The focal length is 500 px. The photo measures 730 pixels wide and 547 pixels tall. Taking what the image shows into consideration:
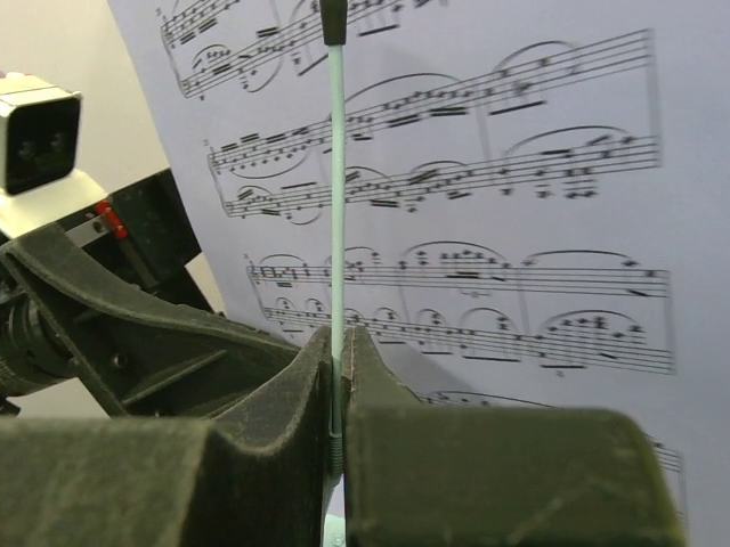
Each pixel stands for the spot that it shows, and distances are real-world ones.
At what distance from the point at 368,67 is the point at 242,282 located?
111 millimetres

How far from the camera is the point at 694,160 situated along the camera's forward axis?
94mm

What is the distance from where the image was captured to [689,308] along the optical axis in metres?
0.105

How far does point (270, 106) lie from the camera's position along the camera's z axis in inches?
6.09

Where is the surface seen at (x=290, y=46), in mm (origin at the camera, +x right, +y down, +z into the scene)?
(-21, -64, 140)

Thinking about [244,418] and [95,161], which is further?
[95,161]

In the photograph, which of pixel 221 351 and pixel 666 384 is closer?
pixel 666 384

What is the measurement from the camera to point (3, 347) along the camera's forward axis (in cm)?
25.7

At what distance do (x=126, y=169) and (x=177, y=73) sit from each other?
586 mm

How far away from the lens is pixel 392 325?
0.164 metres

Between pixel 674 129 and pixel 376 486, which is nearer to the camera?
pixel 376 486

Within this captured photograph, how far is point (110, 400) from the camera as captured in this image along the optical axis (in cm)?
20.2

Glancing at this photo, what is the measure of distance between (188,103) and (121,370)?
113 millimetres

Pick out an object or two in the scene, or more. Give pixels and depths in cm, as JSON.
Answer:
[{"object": "lavender score sheet", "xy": [520, 171], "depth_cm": 11.4}]

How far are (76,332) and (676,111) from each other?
209 millimetres

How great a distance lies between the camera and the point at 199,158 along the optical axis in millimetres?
190

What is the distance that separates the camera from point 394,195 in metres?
0.138

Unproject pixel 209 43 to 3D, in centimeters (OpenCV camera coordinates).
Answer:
(-5.0, -7.4, 15.9)
